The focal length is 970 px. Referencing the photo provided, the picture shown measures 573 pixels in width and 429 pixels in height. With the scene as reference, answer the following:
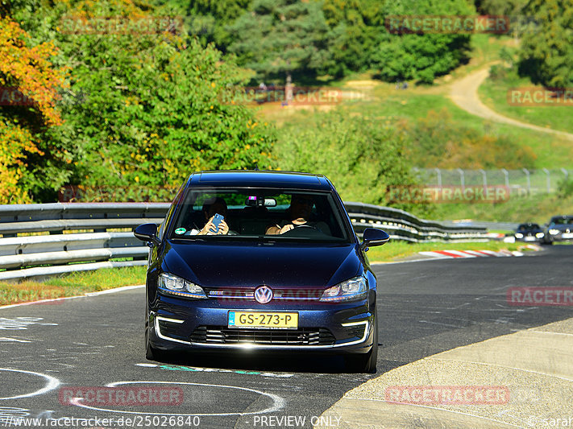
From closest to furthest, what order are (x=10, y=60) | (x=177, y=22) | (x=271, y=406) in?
(x=271, y=406) → (x=10, y=60) → (x=177, y=22)

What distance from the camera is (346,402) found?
6.16m

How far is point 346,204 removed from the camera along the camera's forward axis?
21.5 m

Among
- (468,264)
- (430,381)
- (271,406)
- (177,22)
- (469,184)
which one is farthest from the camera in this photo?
(469,184)

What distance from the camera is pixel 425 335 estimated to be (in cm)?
955

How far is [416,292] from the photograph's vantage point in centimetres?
1392

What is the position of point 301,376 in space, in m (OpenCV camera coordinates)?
(0.11, 1.18, 7.07)

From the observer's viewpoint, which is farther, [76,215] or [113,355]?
[76,215]

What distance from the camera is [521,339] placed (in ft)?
31.2

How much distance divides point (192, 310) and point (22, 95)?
1893cm

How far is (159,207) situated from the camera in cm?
1591

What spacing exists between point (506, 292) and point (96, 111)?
2160cm

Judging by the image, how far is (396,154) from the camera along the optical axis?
188 feet

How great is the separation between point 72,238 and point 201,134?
17066mm

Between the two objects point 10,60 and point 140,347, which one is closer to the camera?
point 140,347

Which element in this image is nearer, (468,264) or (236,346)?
(236,346)

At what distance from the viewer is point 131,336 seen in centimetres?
876

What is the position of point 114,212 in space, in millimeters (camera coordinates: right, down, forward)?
(-2579, -36, 14678)

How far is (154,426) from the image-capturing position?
5344 mm

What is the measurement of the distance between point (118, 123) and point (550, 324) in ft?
76.3

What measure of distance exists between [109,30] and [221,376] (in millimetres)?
29759

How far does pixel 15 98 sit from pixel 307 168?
65.5 feet

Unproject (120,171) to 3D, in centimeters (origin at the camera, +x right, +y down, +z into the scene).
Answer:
(-533, -140, 3136)
